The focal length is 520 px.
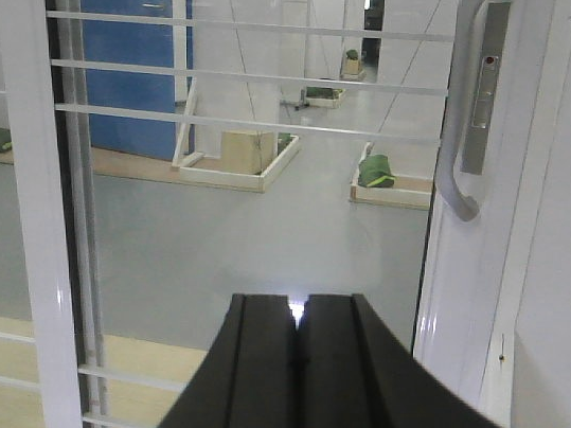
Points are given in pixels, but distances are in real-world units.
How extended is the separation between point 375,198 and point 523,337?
0.297 meters

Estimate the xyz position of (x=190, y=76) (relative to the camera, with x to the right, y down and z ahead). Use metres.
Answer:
(-0.140, -0.201, 0.767)

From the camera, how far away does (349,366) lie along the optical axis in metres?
0.091

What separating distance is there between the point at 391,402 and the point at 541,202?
71.4 centimetres

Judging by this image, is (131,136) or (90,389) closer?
(131,136)

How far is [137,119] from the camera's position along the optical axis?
0.818 metres

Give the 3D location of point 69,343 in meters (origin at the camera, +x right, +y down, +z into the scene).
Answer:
(-0.389, 0.234, 0.973)

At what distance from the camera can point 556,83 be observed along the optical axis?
648 mm

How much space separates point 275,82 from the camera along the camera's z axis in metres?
0.735

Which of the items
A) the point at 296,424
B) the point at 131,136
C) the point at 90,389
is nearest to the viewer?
the point at 296,424

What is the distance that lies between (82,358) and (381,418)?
3.361 feet

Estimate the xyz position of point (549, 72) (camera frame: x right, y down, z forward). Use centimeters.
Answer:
(32.9, -17.7, 64.5)

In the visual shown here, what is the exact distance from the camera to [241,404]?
0.081m

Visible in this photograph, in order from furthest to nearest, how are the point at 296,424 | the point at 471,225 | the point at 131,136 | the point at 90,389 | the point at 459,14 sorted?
the point at 90,389 > the point at 131,136 > the point at 471,225 > the point at 459,14 > the point at 296,424

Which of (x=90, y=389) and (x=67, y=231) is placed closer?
(x=67, y=231)

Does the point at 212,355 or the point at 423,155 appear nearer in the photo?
the point at 212,355

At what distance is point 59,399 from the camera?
3.389ft

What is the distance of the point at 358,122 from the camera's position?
733mm

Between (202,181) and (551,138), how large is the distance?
0.502m

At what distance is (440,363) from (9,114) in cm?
78.0

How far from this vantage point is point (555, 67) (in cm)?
64.2

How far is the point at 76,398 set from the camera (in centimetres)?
101.3
